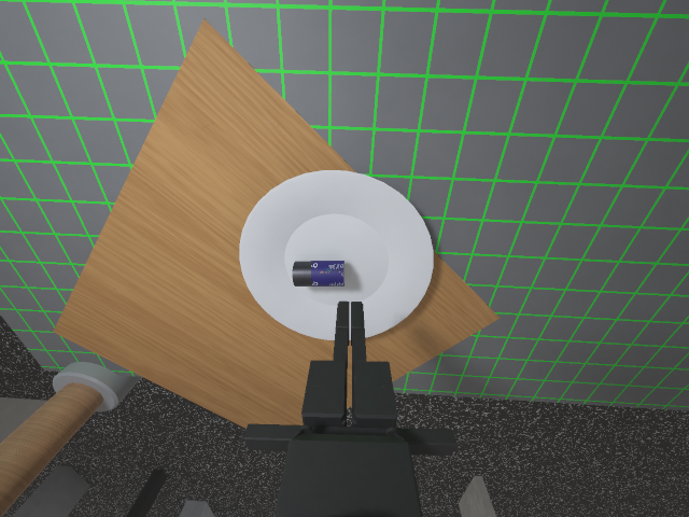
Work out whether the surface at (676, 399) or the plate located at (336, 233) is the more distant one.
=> The surface at (676, 399).
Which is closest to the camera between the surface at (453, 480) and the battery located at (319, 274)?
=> The battery located at (319, 274).
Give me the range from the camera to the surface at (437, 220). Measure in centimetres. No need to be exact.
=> 24 cm.
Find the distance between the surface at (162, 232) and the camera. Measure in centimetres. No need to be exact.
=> 26 cm.
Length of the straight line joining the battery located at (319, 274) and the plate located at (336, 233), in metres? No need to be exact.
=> 0.04 m.
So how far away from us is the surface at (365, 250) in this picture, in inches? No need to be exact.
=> 10 in.
